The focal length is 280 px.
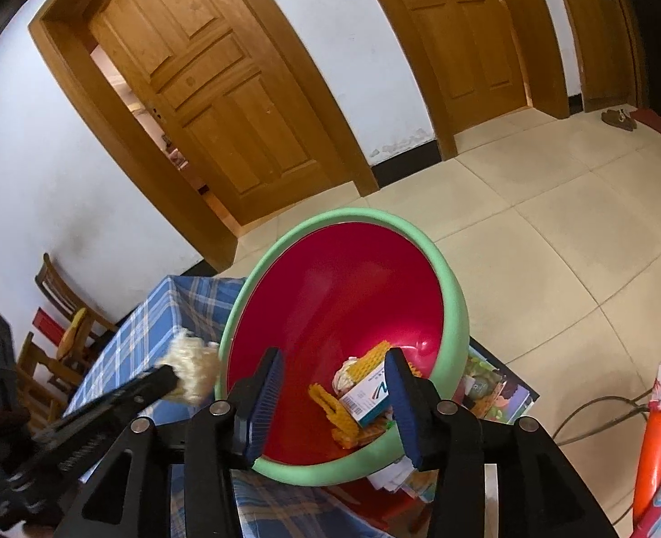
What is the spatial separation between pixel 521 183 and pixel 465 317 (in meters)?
1.065

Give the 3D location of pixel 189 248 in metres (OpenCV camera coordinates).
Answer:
(-0.761, -0.116, 1.378)

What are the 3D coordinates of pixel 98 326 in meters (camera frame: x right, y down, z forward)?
(-1.786, 0.412, 1.567)

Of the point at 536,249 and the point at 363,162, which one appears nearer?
the point at 536,249

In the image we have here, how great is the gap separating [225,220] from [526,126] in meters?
1.933

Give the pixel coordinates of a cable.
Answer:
[611,424]

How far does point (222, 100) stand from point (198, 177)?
1.711 ft

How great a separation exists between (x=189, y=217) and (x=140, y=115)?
0.769m

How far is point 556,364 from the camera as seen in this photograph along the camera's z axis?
0.487 m

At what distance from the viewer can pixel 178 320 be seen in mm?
314

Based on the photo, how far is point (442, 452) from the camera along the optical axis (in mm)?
62

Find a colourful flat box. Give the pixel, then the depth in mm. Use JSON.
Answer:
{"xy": [501, 389], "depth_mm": 318}

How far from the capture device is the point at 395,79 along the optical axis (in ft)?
3.106

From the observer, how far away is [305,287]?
33.6cm

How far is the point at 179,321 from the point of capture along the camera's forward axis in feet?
1.026

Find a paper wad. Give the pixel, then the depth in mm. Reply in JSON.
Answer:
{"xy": [345, 375], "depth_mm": 396}

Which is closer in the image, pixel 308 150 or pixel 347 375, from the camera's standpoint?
pixel 347 375

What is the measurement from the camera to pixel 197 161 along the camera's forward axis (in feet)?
4.606

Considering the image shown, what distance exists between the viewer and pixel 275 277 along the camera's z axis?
1.041ft

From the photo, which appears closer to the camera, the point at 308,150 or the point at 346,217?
the point at 346,217
